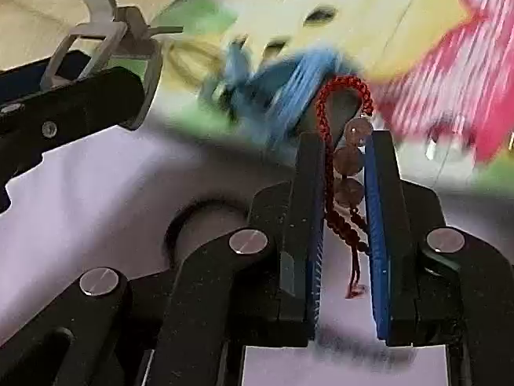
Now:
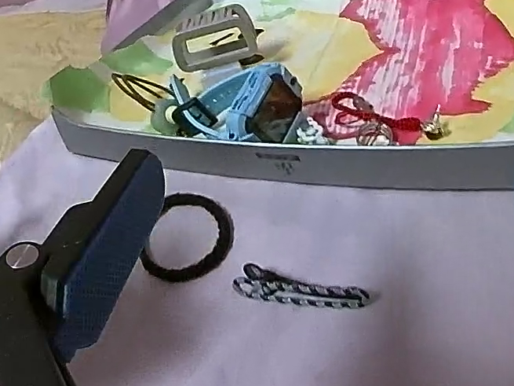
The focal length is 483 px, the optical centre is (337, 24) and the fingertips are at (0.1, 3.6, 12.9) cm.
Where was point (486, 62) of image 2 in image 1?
out of view
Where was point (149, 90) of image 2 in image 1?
[199, 60]
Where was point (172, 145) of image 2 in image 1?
[214, 134]
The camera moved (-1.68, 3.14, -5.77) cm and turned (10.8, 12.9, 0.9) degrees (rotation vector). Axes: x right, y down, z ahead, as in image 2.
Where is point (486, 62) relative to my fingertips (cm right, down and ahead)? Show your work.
Same point in image 1: out of view, so can't triangulate
Depth: about 32.8 cm
Right of the camera: about 10.5 cm
Down from the camera: about 2.7 cm
Offset = (right, down, depth) - fingertips = (10.5, 2.7, 32.8) - (0.1, 3.6, 12.9) = (10.4, -0.9, 19.9) cm
Would the fingertips close on that exact spot? no
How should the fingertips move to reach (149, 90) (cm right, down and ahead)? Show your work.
Same point in image 1: (199, 60)
Lens distortion: too large to triangulate
Depth: about 34.6 cm
Right of the camera: about -14.3 cm
Down from the camera: about 5.0 cm
Offset = (right, down, depth) - fingertips = (-14.3, 5.0, 34.6) - (0.1, 3.6, 12.9) = (-14.4, 1.4, 21.7) cm
Would the fingertips close on that exact spot? no
